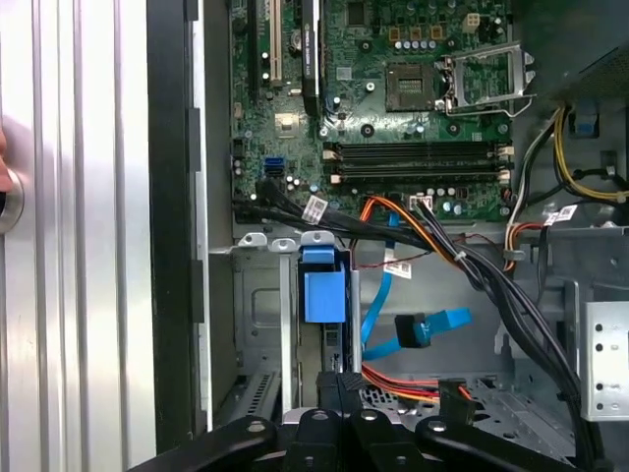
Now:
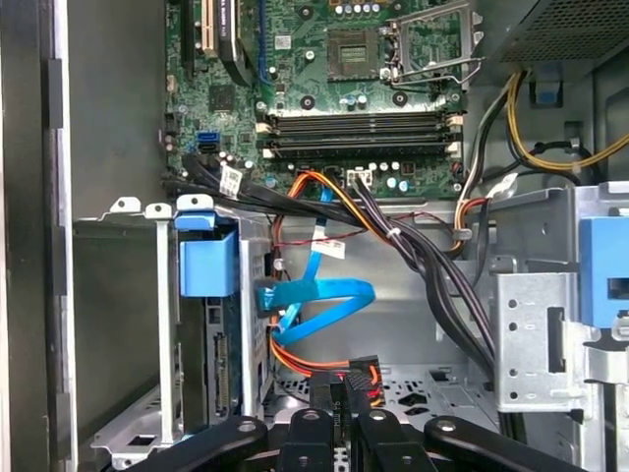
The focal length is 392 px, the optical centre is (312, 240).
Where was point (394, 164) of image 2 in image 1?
[450, 190]
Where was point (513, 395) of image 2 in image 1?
[599, 407]
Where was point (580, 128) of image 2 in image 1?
[613, 157]
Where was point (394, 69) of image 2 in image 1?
[448, 101]
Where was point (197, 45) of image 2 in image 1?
[264, 75]
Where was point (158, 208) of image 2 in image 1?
[283, 243]
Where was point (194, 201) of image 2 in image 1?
[316, 236]
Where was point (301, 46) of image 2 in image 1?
[361, 78]
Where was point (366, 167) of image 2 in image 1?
[425, 193]
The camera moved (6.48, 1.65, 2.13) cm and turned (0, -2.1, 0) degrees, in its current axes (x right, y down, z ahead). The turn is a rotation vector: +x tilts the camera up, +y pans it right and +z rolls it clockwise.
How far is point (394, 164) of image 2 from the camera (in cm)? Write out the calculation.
Same point in image 1: (450, 190)
Lens distortion: small
With the camera's turn undone = (450, 190) rotated by (0, 2.1, 0) degrees = (466, 189)
Disparity in x = 466 − 394 = 72 px
Pixels from centre = 466 − 312 = 154 px
Depth = (focal length × move right − pixels from centre × move ahead) / disparity = (392 × 6.48 − 154 × 2.13) / 72 = (2540.16 − 328.02) / 72 = 2212.14 / 72 = 30.7 cm
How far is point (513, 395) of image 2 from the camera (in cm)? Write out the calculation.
Same point in image 1: (599, 407)
Lens distortion: small
With the camera's turn undone = (599, 407) rotated by (0, 2.1, 0) degrees = (622, 412)
Disparity in x = 622 − 513 = 109 px
Pixels from centre = 622 − 312 = 310 px
Depth = (focal length × move right − pixels from centre × move ahead) / disparity = (392 × 6.48 − 310 × 2.13) / 109 = (2540.16 − 660.3) / 109 = 1879.86 / 109 = 17.2 cm
